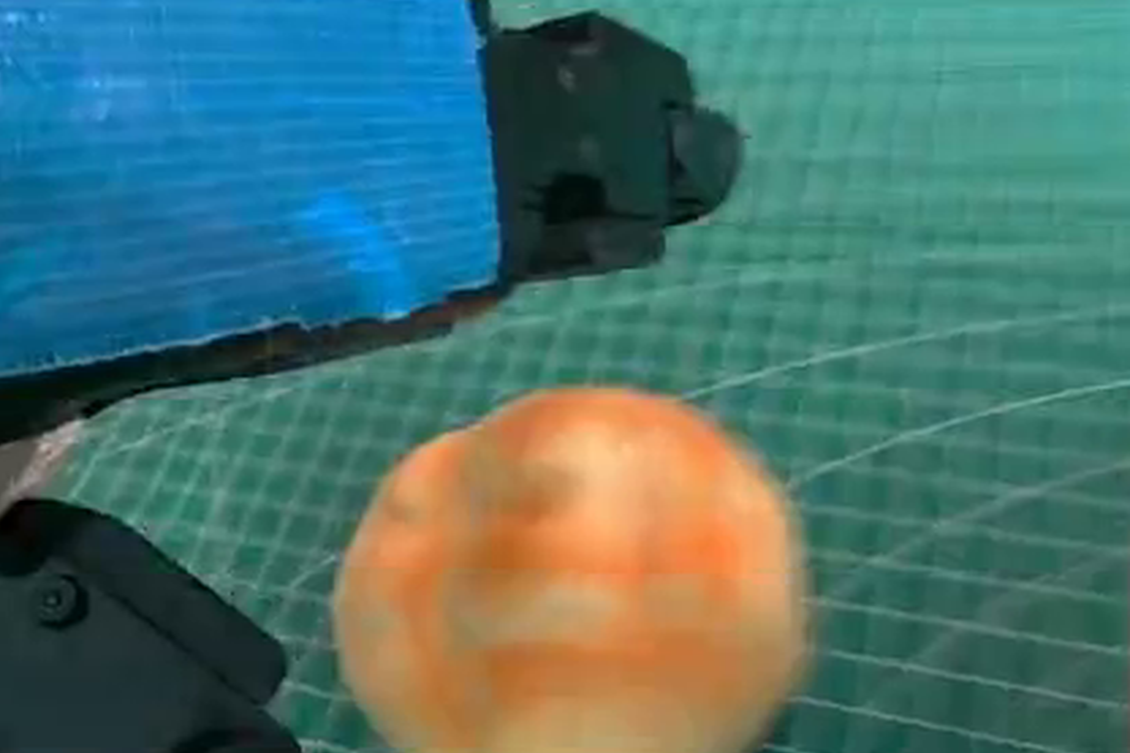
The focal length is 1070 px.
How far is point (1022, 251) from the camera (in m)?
0.224
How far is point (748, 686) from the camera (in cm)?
15.5
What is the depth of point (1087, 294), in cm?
21.4
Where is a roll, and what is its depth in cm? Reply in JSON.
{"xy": [571, 610], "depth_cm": 15.2}
